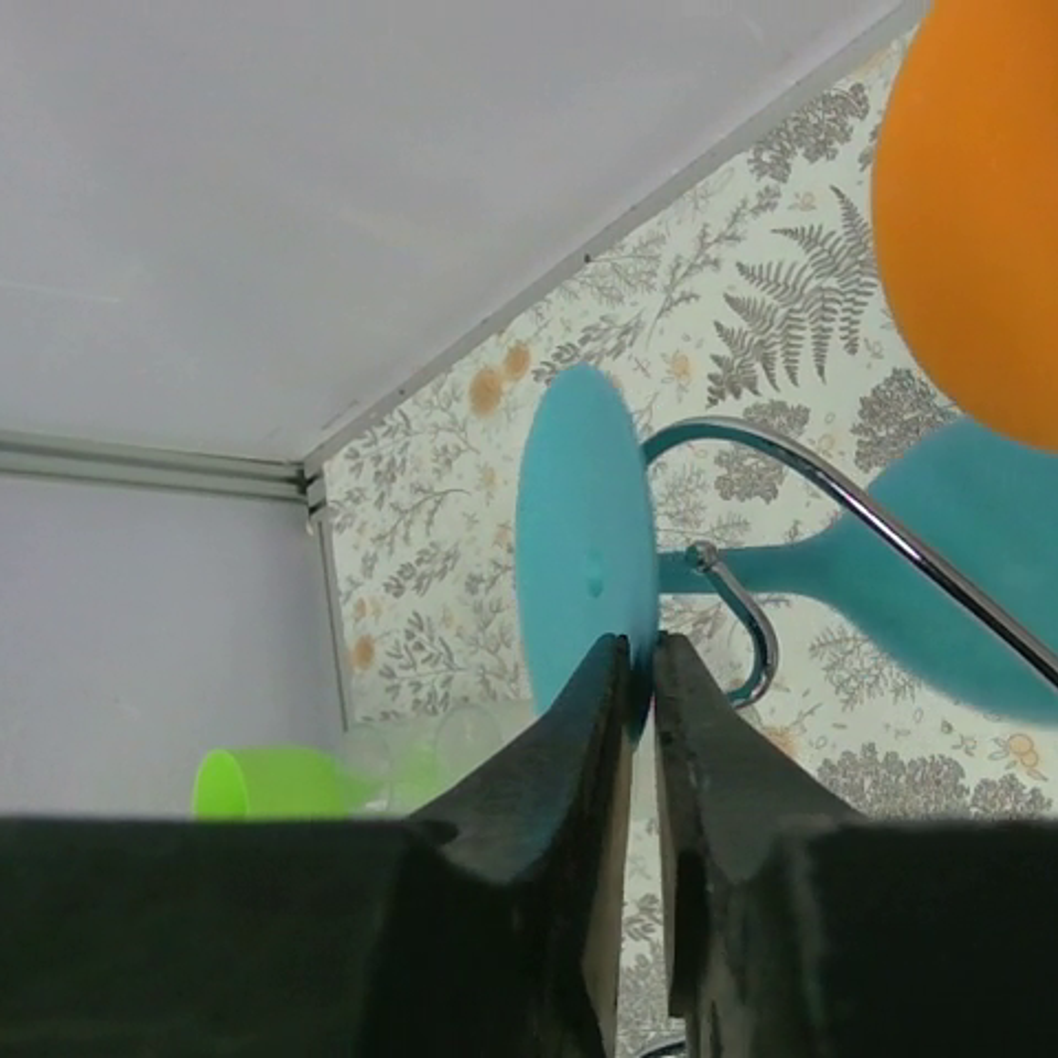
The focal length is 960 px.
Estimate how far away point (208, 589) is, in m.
0.863
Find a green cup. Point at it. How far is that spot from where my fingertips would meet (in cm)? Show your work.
Where the fingertips would meet: at (643, 657), depth ~ 14.9 cm
Green cup: at (258, 781), depth ~ 61.8 cm
Forward = object depth - fingertip depth = 61.8 - 14.9 = 46.9 cm
Right of the fingertips ~ -25.3 cm
Down from the fingertips ~ 13.9 cm
Straight-line distance = sqrt(forward**2 + right**2 + down**2) = sqrt(46.9**2 + (-25.3)**2 + 13.9**2) = 55.1 cm
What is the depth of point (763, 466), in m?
0.557
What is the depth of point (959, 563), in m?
0.181
